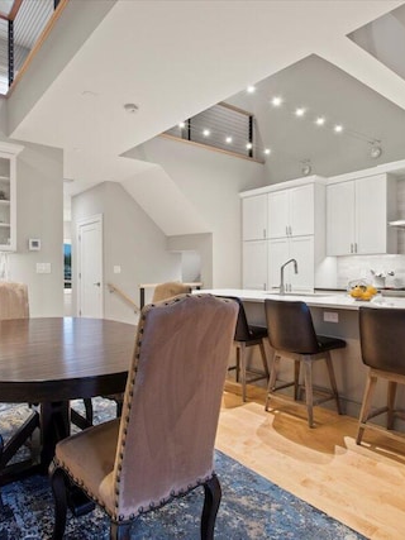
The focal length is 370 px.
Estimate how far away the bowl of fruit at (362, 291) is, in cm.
292.2
